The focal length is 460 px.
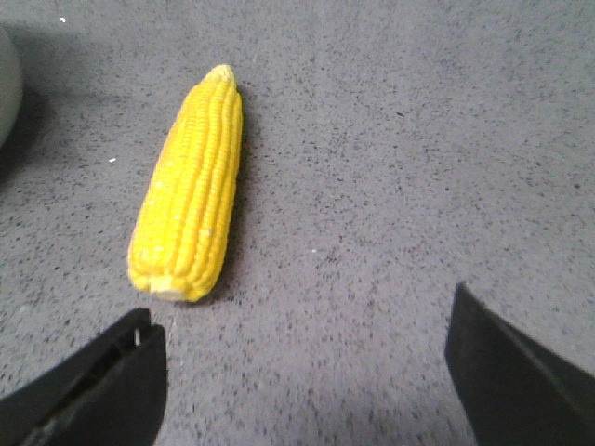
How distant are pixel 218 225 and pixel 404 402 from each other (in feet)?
0.437

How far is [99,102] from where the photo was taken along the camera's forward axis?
364mm

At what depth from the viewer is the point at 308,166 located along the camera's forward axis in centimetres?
32.0

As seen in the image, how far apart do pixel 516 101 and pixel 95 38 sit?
1.178ft

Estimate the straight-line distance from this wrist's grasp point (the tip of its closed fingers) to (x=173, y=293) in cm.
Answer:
13.9

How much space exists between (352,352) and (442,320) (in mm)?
53

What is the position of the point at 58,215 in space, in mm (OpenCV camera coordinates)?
(-156, 2, 304)

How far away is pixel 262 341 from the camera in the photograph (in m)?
0.251

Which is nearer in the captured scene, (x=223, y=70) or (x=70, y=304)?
(x=70, y=304)

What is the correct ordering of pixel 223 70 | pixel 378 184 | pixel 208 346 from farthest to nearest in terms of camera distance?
pixel 223 70 → pixel 378 184 → pixel 208 346

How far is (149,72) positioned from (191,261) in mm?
217

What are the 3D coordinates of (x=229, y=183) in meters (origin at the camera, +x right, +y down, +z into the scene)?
(-0.039, -0.017, 0.274)

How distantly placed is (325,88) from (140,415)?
306 mm

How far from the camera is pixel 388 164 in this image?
0.318 meters

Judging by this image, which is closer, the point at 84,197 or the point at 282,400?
the point at 282,400

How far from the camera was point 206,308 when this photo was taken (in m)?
0.263

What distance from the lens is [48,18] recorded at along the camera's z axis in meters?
0.435

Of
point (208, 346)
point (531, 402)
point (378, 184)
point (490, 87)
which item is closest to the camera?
point (531, 402)

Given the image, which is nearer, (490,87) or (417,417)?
(417,417)

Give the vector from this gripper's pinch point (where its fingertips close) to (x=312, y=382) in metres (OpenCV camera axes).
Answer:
(0.006, 0.056, 0.121)

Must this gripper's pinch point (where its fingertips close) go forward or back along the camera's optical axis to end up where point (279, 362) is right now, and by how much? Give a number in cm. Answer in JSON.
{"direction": "forward", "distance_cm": 12.8}

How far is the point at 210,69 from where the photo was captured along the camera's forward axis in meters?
0.384

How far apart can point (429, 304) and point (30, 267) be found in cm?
23.9

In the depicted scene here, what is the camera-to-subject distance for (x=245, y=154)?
0.328 metres

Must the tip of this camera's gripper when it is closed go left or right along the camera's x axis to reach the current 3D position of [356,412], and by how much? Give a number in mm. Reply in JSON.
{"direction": "right", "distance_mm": 28}

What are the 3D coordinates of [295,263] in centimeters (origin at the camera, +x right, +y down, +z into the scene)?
(0.0, 3.1, 27.7)

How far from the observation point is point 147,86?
0.373m
